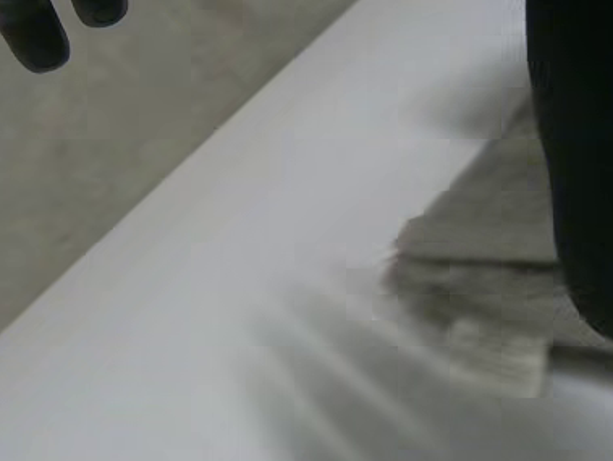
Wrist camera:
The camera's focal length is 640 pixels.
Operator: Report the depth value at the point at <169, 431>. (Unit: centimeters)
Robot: 37.9
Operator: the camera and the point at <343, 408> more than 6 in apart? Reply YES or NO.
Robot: YES.
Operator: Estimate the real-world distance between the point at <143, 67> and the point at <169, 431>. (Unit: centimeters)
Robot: 43.6
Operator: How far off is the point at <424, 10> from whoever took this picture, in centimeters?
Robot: 61.7
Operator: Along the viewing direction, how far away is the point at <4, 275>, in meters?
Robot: 0.675
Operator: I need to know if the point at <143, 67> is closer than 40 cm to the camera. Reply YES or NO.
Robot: NO.
